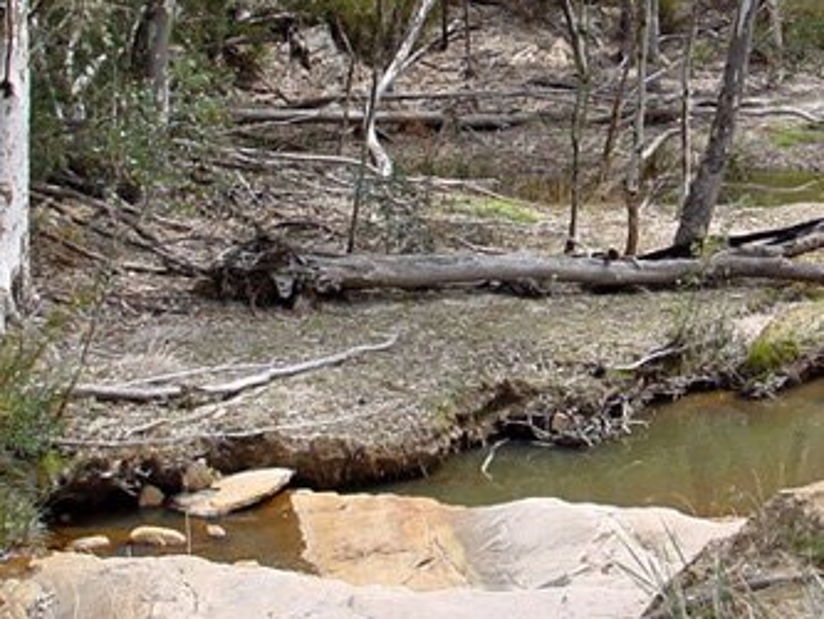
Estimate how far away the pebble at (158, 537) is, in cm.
1103.1
